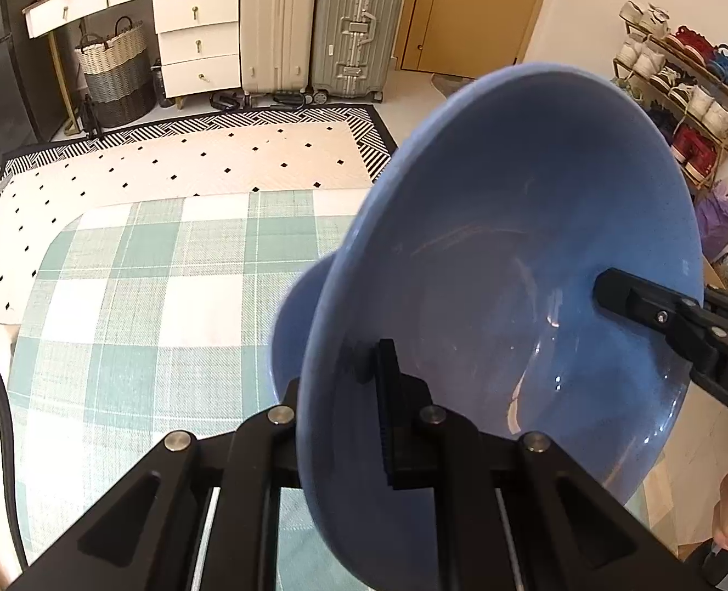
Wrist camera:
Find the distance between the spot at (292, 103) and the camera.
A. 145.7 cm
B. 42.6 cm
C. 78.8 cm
A. 145.7 cm
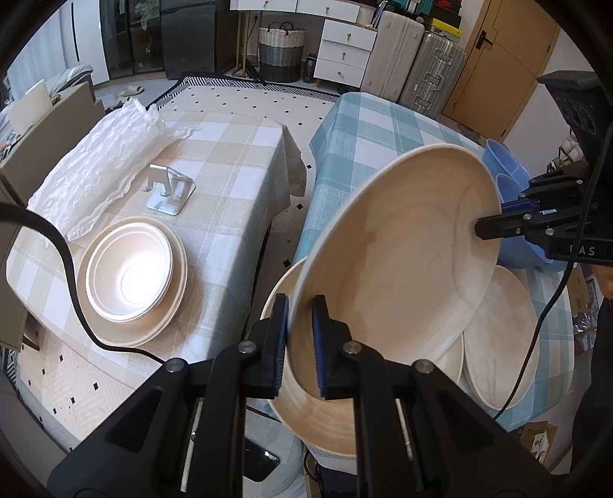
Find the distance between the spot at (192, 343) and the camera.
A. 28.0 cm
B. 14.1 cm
A. 28.0 cm
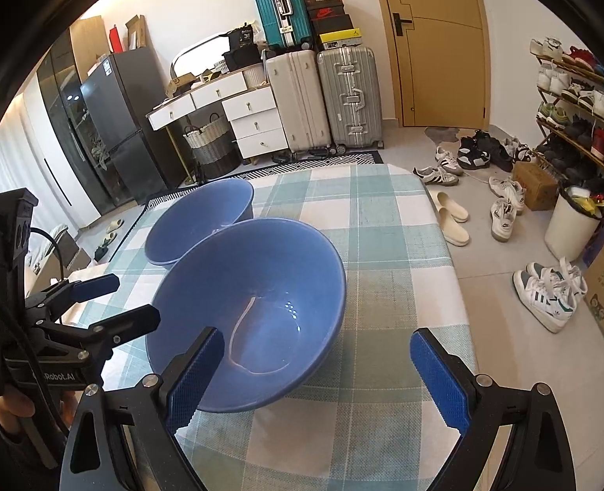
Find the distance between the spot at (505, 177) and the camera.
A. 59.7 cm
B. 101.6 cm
B. 101.6 cm
